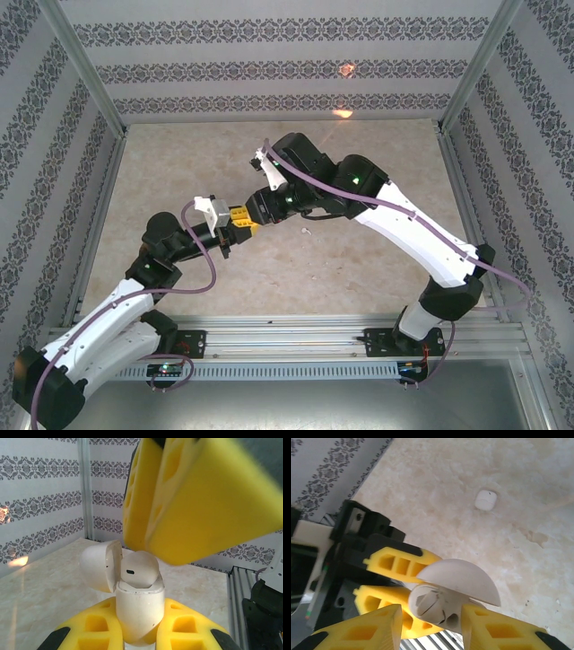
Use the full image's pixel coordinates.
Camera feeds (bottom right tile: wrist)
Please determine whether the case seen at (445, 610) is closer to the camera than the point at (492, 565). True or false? true
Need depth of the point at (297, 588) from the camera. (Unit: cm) about 12.4 centimetres
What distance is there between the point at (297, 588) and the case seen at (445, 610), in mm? about 104 millimetres
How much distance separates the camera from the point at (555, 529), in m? about 0.367 metres
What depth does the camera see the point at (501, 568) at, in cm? about 39.1 centimetres
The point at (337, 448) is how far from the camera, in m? about 0.541 metres
